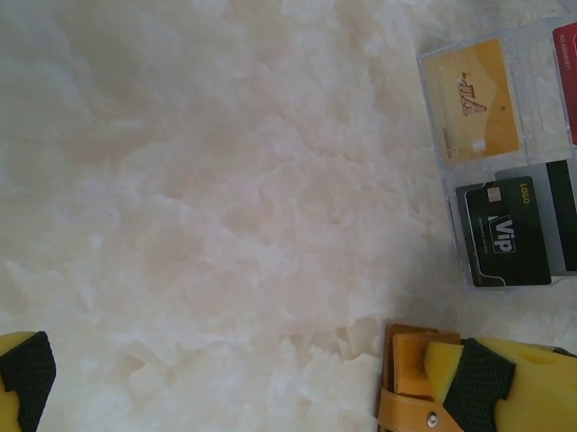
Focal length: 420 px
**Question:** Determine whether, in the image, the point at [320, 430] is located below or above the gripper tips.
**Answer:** In the image, the point at [320, 430] is below the gripper tips.

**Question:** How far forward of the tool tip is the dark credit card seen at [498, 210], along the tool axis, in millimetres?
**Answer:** 223 mm in the pointing direction.

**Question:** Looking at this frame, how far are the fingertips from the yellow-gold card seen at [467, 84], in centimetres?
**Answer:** My estimate: 30.7 cm.

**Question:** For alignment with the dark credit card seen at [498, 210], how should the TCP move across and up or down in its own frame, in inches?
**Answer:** Aligning the claw with the dark credit card seen at [498, 210] in the gripper's own frame takes 7.5 in to the right and 3.0 in down.

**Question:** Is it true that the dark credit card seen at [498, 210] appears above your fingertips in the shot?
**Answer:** Yes.

